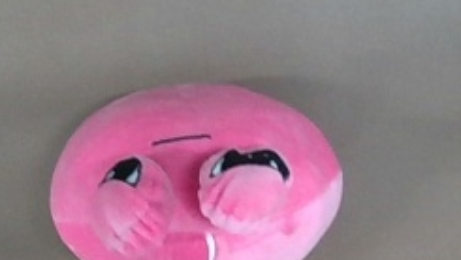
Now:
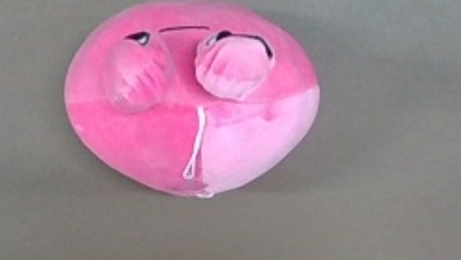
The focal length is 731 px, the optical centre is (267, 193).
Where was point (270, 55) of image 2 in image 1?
[285, 174]
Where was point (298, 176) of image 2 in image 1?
[322, 255]
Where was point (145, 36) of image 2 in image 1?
[137, 167]
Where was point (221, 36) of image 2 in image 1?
[227, 163]
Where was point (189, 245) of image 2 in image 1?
out of view
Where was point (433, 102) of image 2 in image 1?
out of view
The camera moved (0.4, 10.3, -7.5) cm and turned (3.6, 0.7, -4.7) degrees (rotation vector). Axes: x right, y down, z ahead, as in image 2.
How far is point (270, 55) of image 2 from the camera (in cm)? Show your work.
Same point in image 1: (285, 174)
Lens distortion: small
Corrected for the turn = (285, 174) rotated by (-3.6, -0.7, 4.7) degrees = (276, 221)
Parallax in y = 221 − 55 = 166 px
Pixels from centre = 221 − 193 = 28 px
Depth = (focal length × move down − pixels from centre × move ahead) / parallax = (731 × 10.3 − 28 × (-7.5)) / 166 = (7529.3 − (-210)) / 166 = 7739.3 / 166 = 46.6 cm
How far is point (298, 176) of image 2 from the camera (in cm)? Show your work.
Same point in image 1: (322, 255)
Lens distortion: small
Corrected for the turn = (322, 255) rotated by (-3.6, -0.7, 4.7) degrees = (306, 305)
Parallax in y = 305 − 176 = 129 px
Pixels from centre = 305 − 193 = 112 px
Depth = (focal length × move down − pixels from centre × move ahead) / parallax = (731 × 10.3 − 112 × (-7.5)) / 129 = (7529.3 − (-840)) / 129 = 8369.3 / 129 = 64.9 cm
